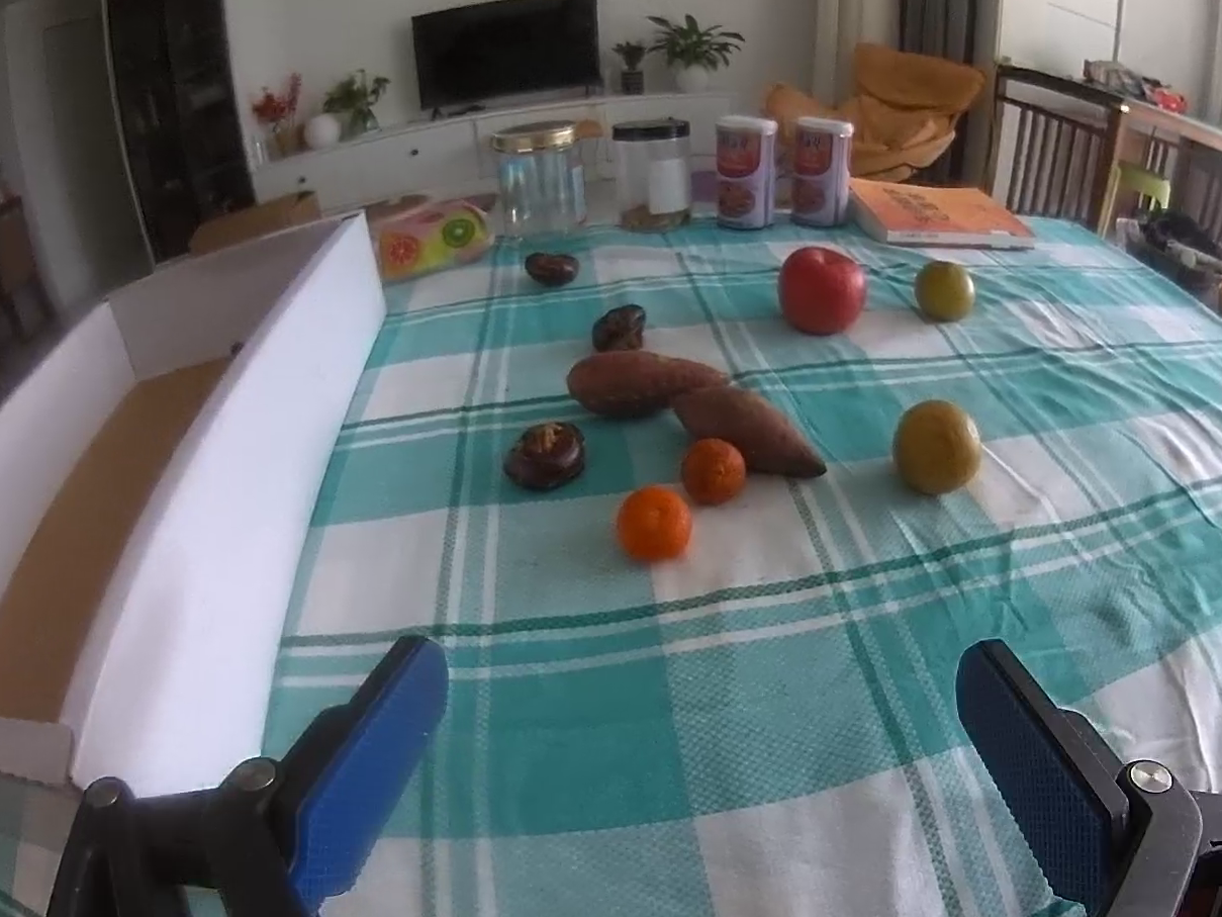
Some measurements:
**Put a dot at the midpoint of the dark brown fruit near (545, 458) and the red apple: is the dark brown fruit near (545, 458) to the dot's left or right?**
Left

**In pixel coordinates, is x of the green-yellow fruit near (938, 440) minus x of the dark brown fruit near (545, 458) negative or positive?**
Positive

**With image rows numbered from the top starting at zero, is the row number of the dark brown fruit near (545, 458) larger than that of the red apple?**
Yes

**Scanning upward from the bottom edge of the image, which of the red apple or the green-yellow fruit near (938, 440) do you hit last?**
The red apple

